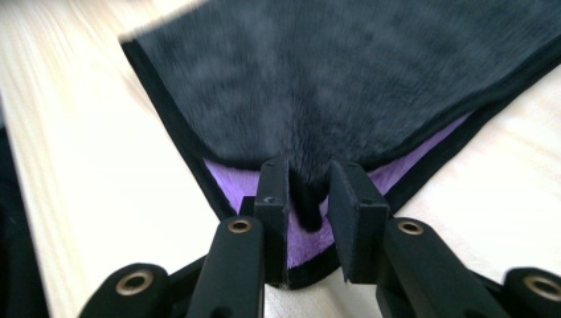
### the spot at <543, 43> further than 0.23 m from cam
No.

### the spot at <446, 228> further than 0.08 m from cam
Yes.

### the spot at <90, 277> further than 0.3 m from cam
No.

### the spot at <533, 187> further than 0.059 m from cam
Yes.

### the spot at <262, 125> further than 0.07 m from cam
Yes.

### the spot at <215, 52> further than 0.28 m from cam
No.

